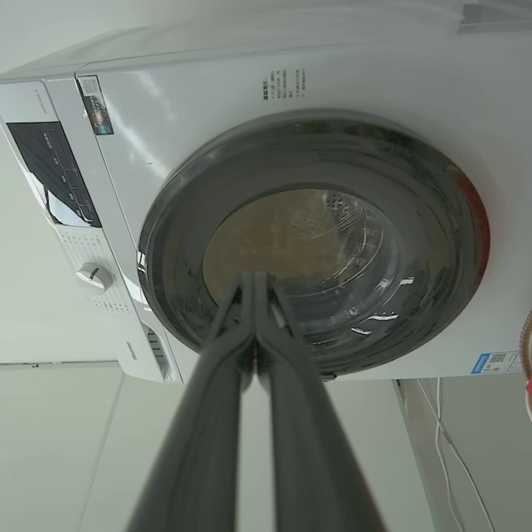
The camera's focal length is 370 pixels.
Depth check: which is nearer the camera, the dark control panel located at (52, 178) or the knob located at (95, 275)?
The dark control panel
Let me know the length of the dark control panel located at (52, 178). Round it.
15cm
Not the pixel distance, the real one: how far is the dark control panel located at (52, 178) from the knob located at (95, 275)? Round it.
16cm
